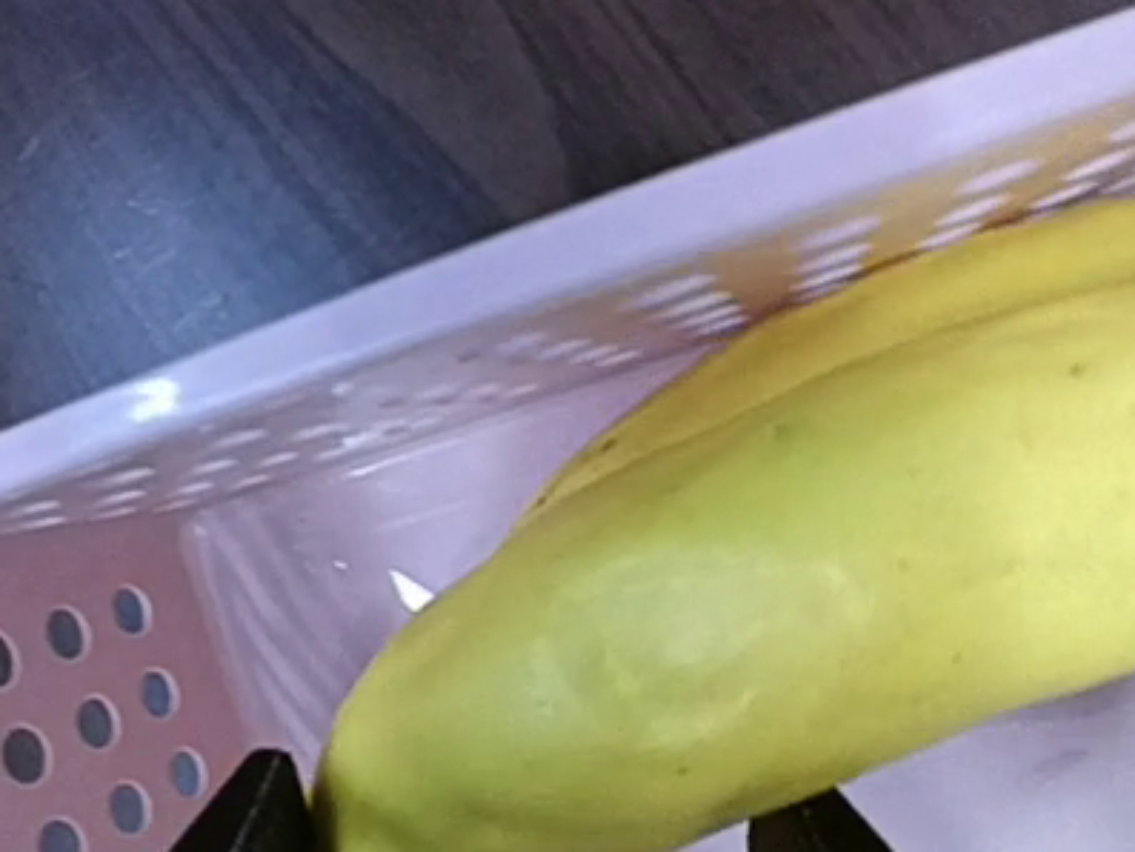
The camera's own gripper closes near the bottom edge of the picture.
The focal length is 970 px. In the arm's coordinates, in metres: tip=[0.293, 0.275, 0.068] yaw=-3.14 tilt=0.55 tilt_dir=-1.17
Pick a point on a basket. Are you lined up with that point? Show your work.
Basket: at (35, 639)
Going straight down, the gripper lands at: (544, 810)
Error right in the image ≈ -0.077 m
Error up in the image ≈ 0.008 m
Image right, in the arm's axes = (cos(yaw), sin(yaw)) = (cos(-3.14), sin(-3.14)) = (-1.000, -0.002)
Image up, in the arm's axes = (-sin(yaw), cos(yaw)) = (0.002, -1.000)
Move = error right * image right + error up * image up = -0.077 * (-1.000, -0.002) + 0.008 * (0.002, -1.000) = (0.077, -0.008) m
Target = tip + move = (0.293, 0.275) + (0.077, -0.008) = (0.370, 0.267) m
Length of the move = sqrt(0.077^2 + (-0.008)^2) = 0.077 m
Lined up (within 0.02 m)? 0.077 >= 0.02, so no
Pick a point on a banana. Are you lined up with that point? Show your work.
Banana: at (1013, 496)
Going straight down, the gripper lands at: (544, 810)
Error right in the image ≈ 0.040 m
Error up in the image ≈ 0.037 m
Image right, in the arm's axes = (cos(yaw), sin(yaw)) = (cos(-3.14), sin(-3.14)) = (-1.000, -0.002)
Image up, in the arm's axes = (-sin(yaw), cos(yaw)) = (0.002, -1.000)
Move = error right * image right + error up * image up = 0.040 * (-1.000, -0.002) + 0.037 * (0.002, -1.000) = (-0.040, -0.037) m
Target = tip + move = (0.293, 0.275) + (-0.040, -0.037) = (0.253, 0.238) m
Length of the move = sqrt((-0.040)^2 + (-0.037)^2) = 0.054 m
Lined up (within 0.02 m)? 0.054 >= 0.02, so no
